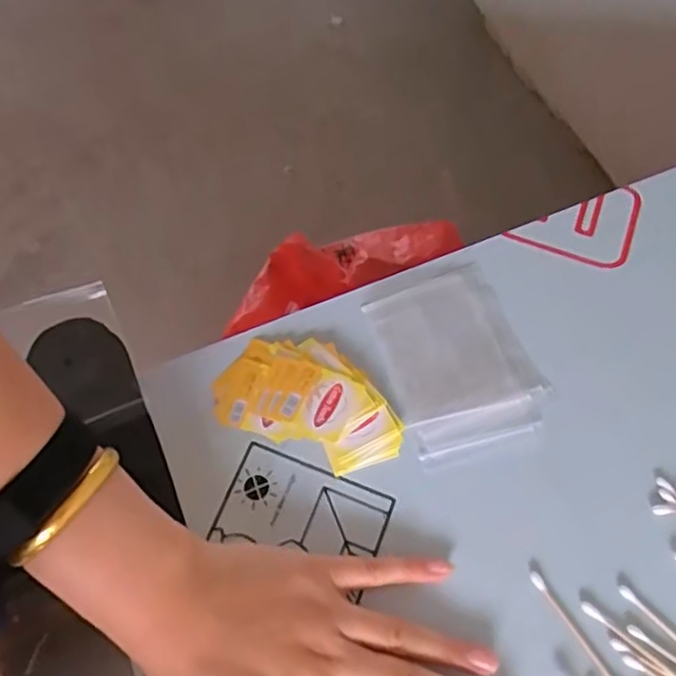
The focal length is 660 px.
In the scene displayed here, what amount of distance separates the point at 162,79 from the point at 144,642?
122.4 cm

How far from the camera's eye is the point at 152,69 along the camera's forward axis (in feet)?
4.236

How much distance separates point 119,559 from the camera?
31.2cm

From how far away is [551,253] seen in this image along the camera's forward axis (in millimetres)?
445

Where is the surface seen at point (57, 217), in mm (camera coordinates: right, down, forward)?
(-436, -187, 1033)

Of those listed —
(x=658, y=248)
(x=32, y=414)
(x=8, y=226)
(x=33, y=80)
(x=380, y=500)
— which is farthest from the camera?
(x=33, y=80)

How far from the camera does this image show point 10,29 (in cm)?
120.3

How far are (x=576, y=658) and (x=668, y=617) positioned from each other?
0.175 feet

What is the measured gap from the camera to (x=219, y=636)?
309 millimetres

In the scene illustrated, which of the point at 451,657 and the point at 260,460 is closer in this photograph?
the point at 451,657

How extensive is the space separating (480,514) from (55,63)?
3.956 feet

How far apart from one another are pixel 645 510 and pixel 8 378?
0.333 m

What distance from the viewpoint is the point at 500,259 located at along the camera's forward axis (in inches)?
17.20

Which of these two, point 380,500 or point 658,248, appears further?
point 658,248

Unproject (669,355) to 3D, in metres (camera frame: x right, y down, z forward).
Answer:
(0.204, 0.011, 0.410)

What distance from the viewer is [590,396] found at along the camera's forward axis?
0.397 m

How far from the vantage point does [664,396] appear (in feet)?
1.302

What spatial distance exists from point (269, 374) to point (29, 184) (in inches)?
33.80

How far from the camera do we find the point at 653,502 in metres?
0.369

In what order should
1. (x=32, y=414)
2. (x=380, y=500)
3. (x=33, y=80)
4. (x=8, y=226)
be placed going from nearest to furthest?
(x=32, y=414) < (x=380, y=500) < (x=8, y=226) < (x=33, y=80)

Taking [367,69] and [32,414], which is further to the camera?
[367,69]

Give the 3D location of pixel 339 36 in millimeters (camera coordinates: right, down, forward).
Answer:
(3, -607, 1338)

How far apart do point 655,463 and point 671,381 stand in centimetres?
5.5
